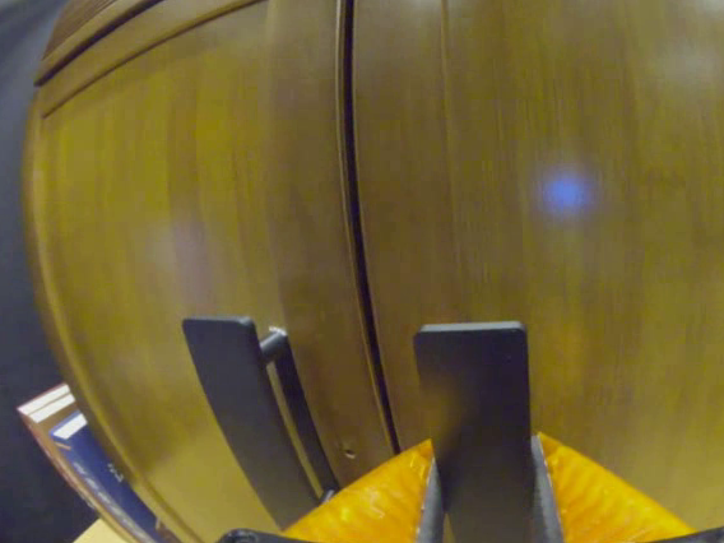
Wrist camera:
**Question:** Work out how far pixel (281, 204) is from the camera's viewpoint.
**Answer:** 17.0 cm.

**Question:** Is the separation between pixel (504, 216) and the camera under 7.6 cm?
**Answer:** No.

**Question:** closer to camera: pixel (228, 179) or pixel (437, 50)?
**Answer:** Pixel (437, 50).

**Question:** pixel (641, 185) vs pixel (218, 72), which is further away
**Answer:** Pixel (218, 72).

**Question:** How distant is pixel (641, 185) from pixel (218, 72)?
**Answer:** 19.6 cm.

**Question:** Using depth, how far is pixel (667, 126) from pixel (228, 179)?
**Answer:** 18.5 cm.

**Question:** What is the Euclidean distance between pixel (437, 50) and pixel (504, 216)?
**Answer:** 7.9 cm.

